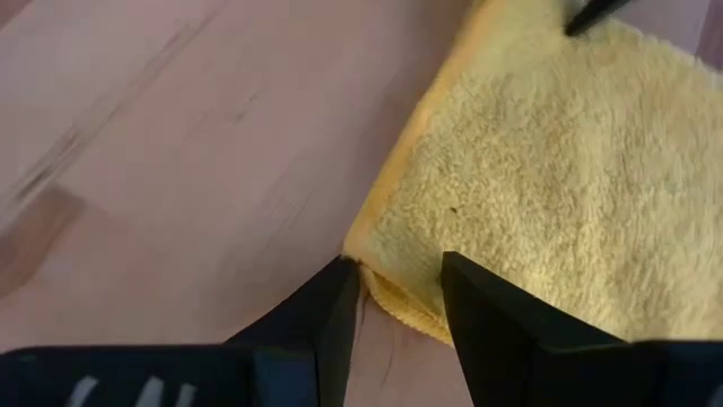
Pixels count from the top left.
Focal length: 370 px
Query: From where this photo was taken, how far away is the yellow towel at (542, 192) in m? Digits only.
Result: 0.124
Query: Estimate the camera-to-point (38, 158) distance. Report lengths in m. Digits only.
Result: 0.101
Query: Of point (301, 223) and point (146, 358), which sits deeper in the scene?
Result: point (301, 223)
